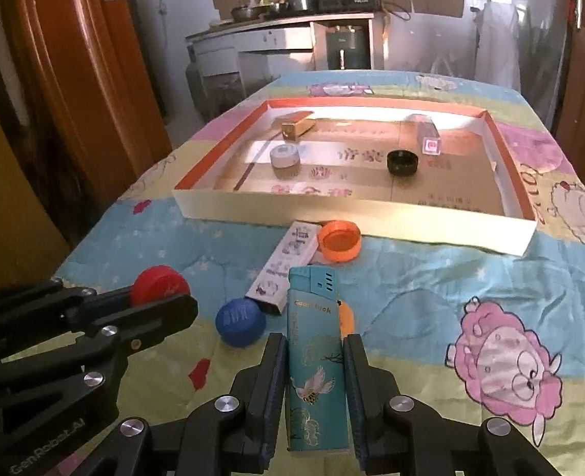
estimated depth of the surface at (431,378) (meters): 0.145
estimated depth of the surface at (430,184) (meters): 0.266
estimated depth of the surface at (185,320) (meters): 0.141
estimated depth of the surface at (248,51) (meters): 1.691
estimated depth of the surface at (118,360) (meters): 0.100
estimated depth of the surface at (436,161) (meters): 0.291
